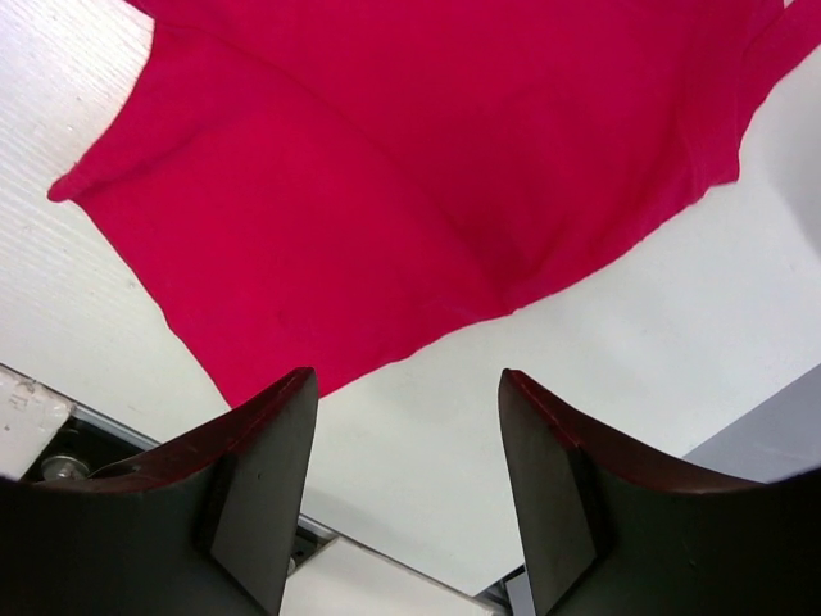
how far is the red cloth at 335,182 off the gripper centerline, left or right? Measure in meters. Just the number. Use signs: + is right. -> -0.036
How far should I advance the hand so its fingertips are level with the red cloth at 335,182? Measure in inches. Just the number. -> 5.0
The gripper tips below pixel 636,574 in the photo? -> no
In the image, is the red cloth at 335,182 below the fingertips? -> no
